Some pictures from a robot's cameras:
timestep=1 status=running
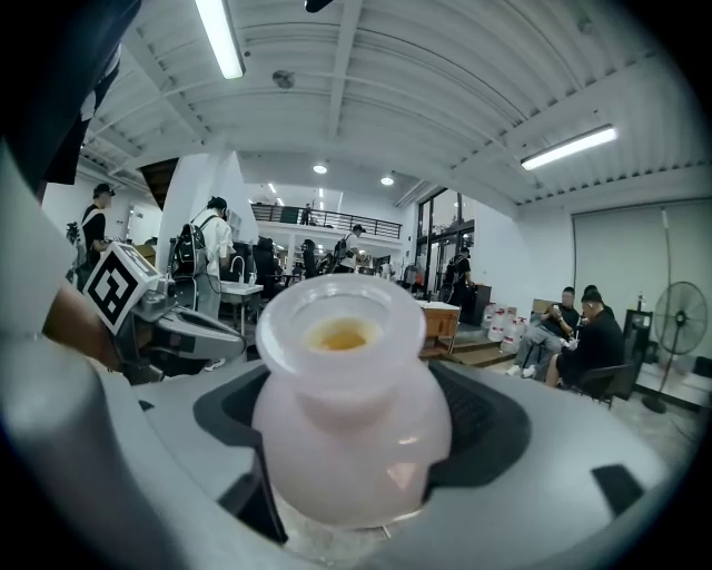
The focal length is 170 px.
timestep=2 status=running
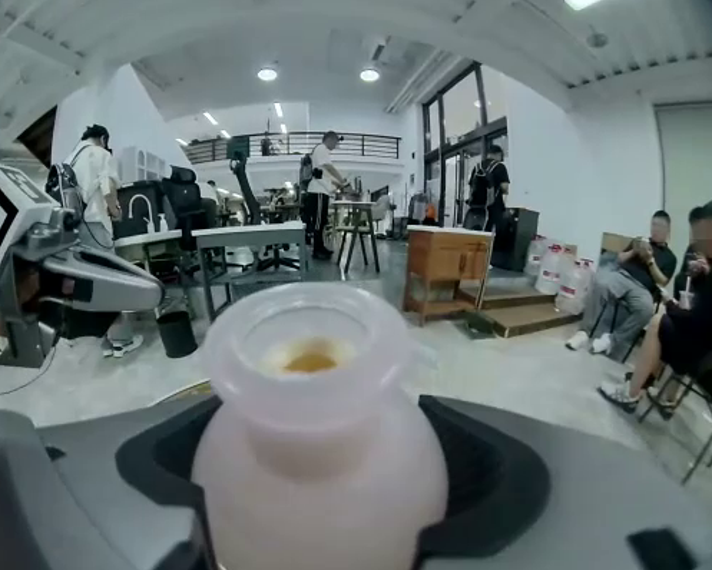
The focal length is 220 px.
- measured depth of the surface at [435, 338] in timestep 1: 2.34 m
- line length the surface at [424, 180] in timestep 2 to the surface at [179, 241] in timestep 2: 6.80 m
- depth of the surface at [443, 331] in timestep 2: 1.62 m
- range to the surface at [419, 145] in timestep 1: 1.77 m
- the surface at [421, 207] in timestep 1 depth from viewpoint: 7.17 m
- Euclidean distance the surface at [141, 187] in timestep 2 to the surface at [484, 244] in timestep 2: 3.01 m
